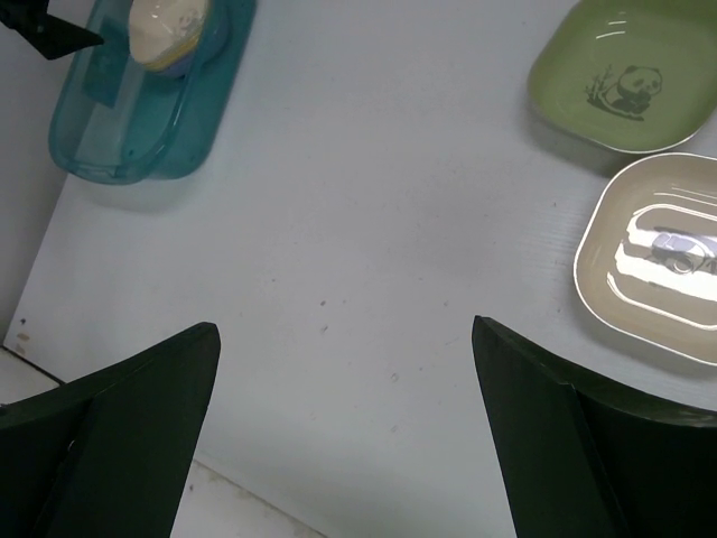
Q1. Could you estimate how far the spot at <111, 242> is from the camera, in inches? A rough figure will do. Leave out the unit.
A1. 24

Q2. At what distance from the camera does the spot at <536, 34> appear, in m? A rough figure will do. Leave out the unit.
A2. 0.43

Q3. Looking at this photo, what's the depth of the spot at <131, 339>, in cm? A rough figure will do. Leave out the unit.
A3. 56

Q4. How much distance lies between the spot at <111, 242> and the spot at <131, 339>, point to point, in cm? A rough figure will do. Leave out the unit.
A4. 15

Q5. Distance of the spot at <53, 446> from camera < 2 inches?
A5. no

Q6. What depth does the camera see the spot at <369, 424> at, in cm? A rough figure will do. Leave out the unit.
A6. 41

